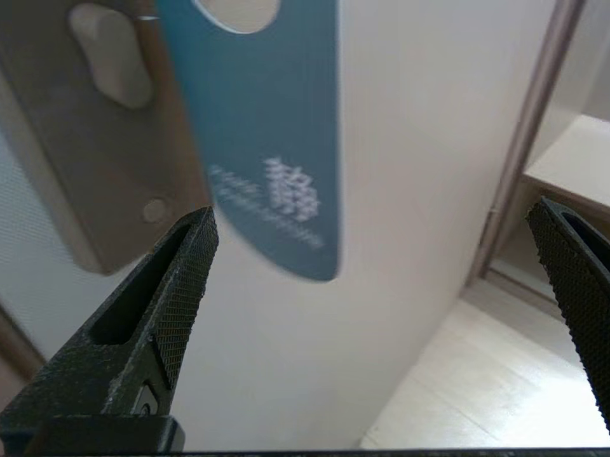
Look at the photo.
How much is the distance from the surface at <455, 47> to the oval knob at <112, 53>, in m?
0.434 meters
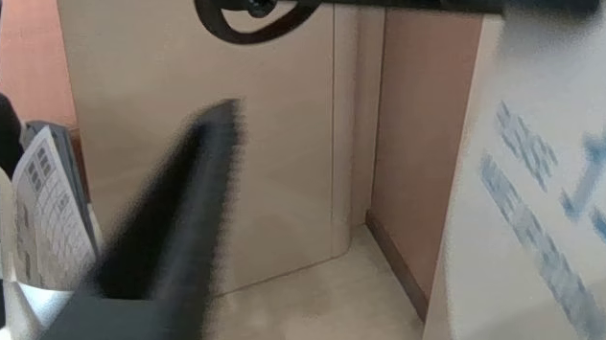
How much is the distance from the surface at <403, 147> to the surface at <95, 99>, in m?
0.477 meters
